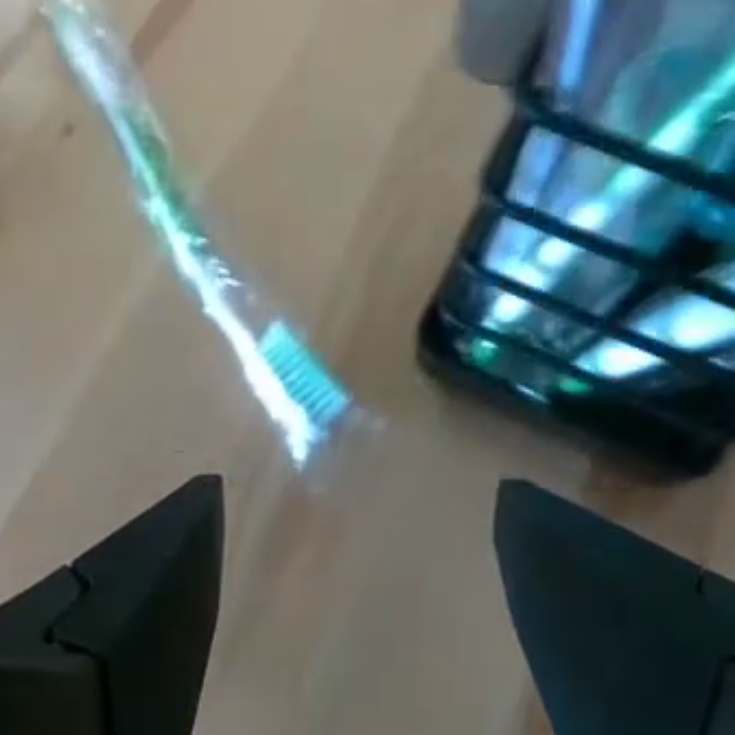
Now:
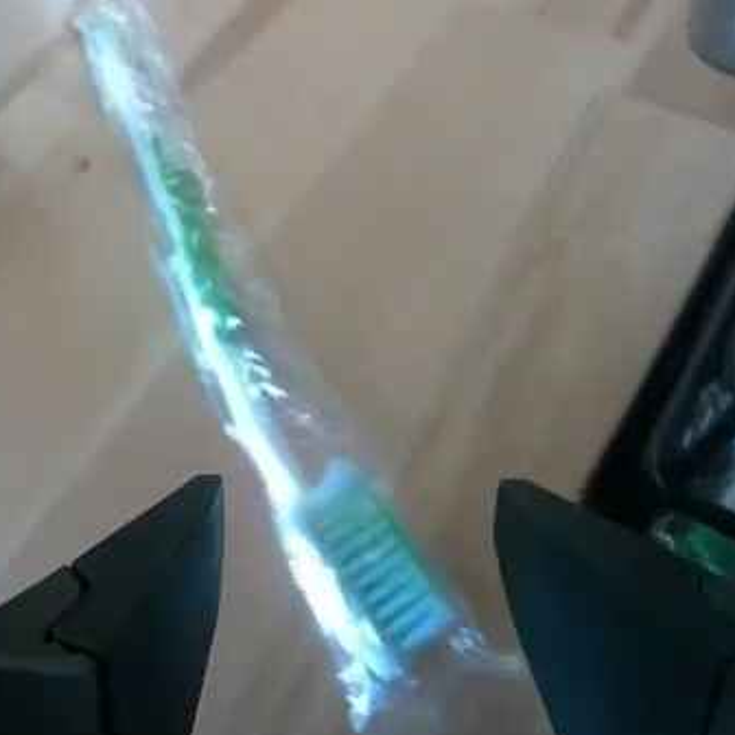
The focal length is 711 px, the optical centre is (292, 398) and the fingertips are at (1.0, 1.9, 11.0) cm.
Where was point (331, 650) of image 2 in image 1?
[279, 436]
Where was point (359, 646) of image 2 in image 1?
[298, 422]
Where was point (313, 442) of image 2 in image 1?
[259, 310]
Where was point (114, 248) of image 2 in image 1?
[103, 194]
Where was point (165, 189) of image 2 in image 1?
[136, 144]
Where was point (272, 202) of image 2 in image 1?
[213, 150]
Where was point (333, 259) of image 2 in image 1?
[259, 191]
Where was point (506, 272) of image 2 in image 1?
[378, 188]
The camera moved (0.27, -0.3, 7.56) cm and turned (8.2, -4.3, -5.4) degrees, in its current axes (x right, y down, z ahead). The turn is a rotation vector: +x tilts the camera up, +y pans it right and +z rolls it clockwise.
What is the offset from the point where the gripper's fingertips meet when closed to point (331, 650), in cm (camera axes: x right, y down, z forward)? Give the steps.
In image 1: (279, 436)
Lens distortion: small
With the camera's turn undone = (279, 436) rotated by (-8.2, 4.3, 5.4) degrees = (324, 541)
Disparity in y = 541 − 650 = -109 px
Pixels from centre = 541 − 398 = 143 px
Depth = (focal length × move down − pixels from centre × move ahead) ÷ disparity = (711 × (-0.3) − 143 × 7.56) ÷ (-109) = (-213.3 − 1081.08) ÷ (-109) = -1294.38 ÷ (-109) = 11.9 cm
Right of the camera = (x − centre x) × depth ÷ focal length = (331 − 292) × 11.9 ÷ 711 = 0.7 cm
Down from the camera = (y − centre y) × depth ÷ focal length = (650 − 398) × 11.9 ÷ 711 = 4.2 cm
Offset = (right, down, depth) − fingertips = (0.7, 4.2, 11.9) − (1.0, 1.9, 11.0) = (-0.3, 2.3, 0.9) cm
Between the fingers? no
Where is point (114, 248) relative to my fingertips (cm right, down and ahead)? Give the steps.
In image 1: (103, 194)
Lens distortion: small
With the camera's turn undone = (103, 194) rotated by (-8.2, 4.3, 5.4) degrees = (178, 289)
Disparity in x = 178 − 114 = 64 px
Pixels from centre = 178 − 292 = -114 px
Depth = (focal length × move right − pixels from centre × move ahead) ÷ disparity = (711 × 0.27 − (-114) × 7.56) ÷ 64 = (191.97 − (-861.84)) ÷ 64 = 1053.81 ÷ 64 = 16.5 cm
Right of the camera = (x − centre x) × depth ÷ focal length = (114 − 292) × 16.5 ÷ 711 = -4.1 cm
Down from the camera = (y − centre y) × depth ÷ focal length = (248 − 398) × 16.5 ÷ 711 = -3.5 cm
Offset = (right, down, depth) − fingertips = (-4.1, -3.5, 16.5) − (1.0, 1.9, 11.0) = (-5.1, -5.4, 5.5) cm
Between the fingers? no
